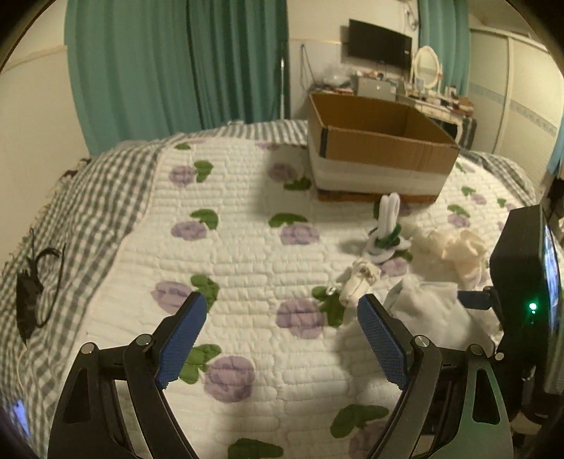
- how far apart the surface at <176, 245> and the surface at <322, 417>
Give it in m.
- around 0.227 m
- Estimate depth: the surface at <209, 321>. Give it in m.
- around 0.182 m
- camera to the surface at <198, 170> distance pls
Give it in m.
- around 0.300 m
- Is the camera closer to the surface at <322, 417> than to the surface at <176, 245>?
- yes
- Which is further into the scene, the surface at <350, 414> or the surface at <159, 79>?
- the surface at <159, 79>
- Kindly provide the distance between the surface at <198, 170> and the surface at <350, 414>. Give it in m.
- around 0.348 m
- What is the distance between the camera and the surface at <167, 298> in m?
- around 0.183 m
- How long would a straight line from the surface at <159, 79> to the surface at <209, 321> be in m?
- around 1.447 m
